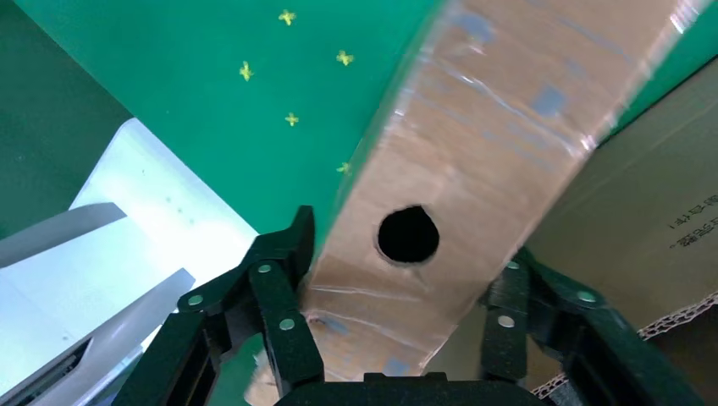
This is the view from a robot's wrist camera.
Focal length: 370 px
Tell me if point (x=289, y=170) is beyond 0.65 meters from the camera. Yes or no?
no
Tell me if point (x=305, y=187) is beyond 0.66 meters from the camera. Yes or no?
no
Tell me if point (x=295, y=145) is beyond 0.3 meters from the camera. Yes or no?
yes
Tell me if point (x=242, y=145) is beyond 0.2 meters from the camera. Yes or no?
yes
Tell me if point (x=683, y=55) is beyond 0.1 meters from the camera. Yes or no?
yes
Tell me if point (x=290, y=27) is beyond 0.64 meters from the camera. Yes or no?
no
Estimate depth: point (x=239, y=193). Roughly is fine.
0.42 meters
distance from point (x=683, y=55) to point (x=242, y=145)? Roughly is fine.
0.39 meters
